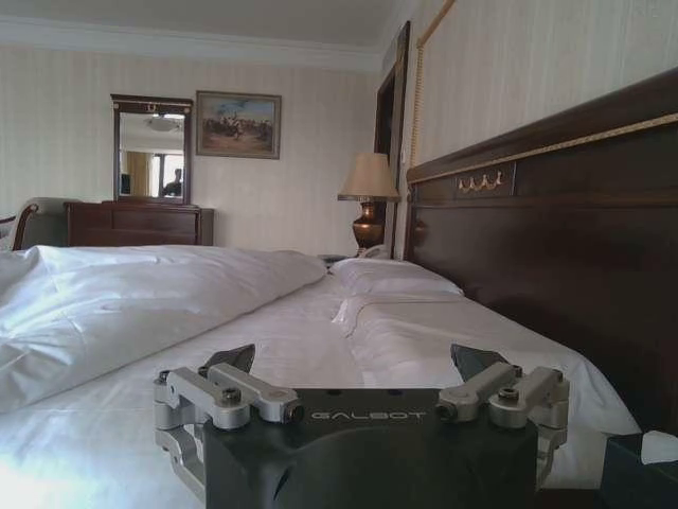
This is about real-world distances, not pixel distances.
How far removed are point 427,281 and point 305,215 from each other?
271.2cm

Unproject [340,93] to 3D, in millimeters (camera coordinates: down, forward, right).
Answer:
(-1607, 4067, 66)

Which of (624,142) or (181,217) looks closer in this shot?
(624,142)

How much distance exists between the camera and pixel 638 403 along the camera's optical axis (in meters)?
0.771

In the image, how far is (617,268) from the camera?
32.82 inches

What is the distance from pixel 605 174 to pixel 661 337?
0.347 metres

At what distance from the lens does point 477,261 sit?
150.2cm

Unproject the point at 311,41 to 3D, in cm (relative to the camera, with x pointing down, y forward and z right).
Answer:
(-205.4, 393.2, -20.8)

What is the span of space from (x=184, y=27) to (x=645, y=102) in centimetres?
399.1

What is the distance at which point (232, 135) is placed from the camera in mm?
4036

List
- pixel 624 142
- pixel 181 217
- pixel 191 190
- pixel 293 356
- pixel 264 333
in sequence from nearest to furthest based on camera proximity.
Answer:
pixel 624 142 → pixel 293 356 → pixel 264 333 → pixel 181 217 → pixel 191 190

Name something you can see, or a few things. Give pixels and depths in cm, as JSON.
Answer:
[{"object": "tall dark headboard", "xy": [551, 234], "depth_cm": 105.4}]

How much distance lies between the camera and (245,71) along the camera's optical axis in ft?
13.061

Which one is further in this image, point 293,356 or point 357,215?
point 357,215

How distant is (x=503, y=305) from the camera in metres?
1.294

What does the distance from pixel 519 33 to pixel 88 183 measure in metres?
4.008

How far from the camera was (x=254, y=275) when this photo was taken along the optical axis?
1385 millimetres

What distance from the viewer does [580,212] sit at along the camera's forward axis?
0.945 m
